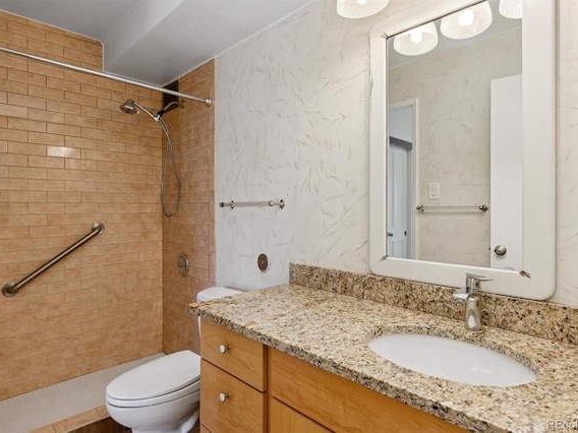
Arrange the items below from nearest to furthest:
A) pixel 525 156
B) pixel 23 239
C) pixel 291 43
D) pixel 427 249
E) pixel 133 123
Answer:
pixel 525 156 < pixel 427 249 < pixel 291 43 < pixel 23 239 < pixel 133 123

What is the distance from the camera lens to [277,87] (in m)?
1.81

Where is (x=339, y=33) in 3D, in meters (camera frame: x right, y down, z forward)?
(0.22, -0.81, 1.51)

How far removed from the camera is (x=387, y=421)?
74 centimetres

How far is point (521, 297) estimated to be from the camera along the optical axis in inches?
40.0

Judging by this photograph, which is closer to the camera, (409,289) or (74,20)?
(409,289)

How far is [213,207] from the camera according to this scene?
2.25m

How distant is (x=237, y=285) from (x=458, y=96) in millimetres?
1506

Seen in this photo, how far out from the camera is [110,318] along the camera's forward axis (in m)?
2.47

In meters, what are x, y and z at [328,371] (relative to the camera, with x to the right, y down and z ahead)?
(0.10, 0.39, 0.85)

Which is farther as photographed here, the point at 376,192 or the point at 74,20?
the point at 74,20

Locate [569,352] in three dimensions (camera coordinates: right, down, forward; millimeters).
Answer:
(704, 341, 866)

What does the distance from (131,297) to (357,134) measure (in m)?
2.09

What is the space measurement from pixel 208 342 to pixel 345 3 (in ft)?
4.37

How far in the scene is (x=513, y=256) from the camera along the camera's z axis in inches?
41.1

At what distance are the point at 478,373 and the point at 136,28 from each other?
7.67 ft

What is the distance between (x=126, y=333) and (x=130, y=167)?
1250 millimetres

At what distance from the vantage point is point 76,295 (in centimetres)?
234

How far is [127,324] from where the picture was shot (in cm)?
256

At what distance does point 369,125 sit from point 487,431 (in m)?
1.09

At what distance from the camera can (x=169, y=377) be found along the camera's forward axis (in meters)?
1.63

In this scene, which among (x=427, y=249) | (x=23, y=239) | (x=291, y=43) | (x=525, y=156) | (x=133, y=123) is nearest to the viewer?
(x=525, y=156)
